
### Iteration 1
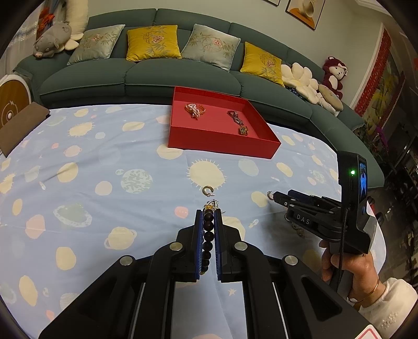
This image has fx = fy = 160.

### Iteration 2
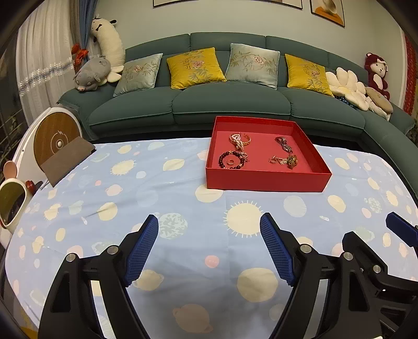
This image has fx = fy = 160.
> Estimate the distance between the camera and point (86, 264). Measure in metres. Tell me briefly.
0.055m, roughly.
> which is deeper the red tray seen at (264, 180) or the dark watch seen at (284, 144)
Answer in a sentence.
The dark watch, it's more distant.
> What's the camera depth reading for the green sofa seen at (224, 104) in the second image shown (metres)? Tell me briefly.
Roughly 0.837m from the viewpoint.
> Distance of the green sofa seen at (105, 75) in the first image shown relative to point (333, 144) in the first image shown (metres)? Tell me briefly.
Looks like 1.536m.
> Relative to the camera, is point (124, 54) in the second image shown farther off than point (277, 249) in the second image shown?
Yes
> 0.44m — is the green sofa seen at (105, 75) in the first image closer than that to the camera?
No
